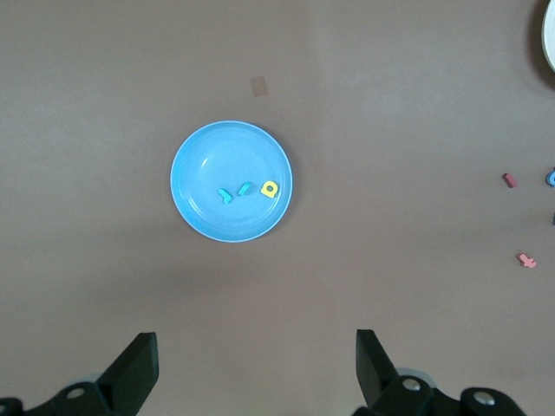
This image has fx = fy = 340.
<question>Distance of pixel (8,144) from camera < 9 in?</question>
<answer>No.</answer>
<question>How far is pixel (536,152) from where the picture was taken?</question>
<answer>22.0 in.</answer>
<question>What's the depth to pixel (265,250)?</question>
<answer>23.3 in.</answer>
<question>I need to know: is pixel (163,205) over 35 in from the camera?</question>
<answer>No.</answer>
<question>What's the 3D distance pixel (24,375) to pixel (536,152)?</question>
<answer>39.8 in.</answer>
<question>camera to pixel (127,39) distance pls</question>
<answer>20.8 in.</answer>
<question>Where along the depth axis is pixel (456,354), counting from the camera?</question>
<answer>24.7 in.</answer>
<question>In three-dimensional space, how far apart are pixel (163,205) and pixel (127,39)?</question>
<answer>10.7 in.</answer>
